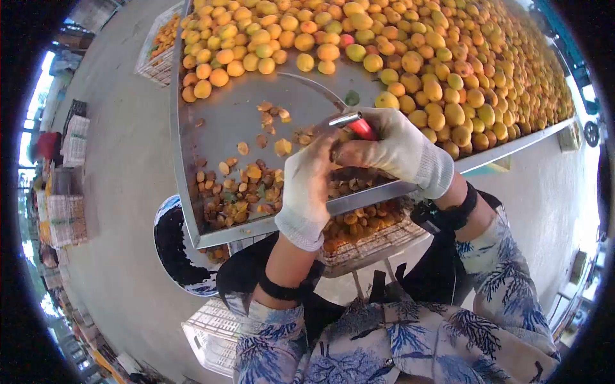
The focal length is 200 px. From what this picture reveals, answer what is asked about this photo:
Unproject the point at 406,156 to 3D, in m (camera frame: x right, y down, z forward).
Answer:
(0.091, -0.032, 0.176)

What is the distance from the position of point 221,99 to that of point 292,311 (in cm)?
44.3

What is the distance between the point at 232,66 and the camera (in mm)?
355

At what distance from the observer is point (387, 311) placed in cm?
27.3

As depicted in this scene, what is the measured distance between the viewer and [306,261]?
239 millimetres

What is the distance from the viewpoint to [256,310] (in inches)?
8.94

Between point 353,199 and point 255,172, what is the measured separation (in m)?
0.193

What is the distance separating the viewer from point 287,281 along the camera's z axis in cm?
22.4

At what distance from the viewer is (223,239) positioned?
330 mm

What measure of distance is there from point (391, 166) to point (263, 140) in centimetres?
26.9

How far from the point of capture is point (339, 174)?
13.76 inches

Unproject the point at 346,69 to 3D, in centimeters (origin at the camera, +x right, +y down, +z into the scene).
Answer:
(7.4, -27.2, 38.3)

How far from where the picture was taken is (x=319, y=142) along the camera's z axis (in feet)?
0.590

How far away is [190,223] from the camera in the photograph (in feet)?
1.104

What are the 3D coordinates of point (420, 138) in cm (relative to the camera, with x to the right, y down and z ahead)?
(11.0, -5.2, 17.8)

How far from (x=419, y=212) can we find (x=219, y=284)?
34.8cm

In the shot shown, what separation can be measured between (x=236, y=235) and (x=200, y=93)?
1.081ft
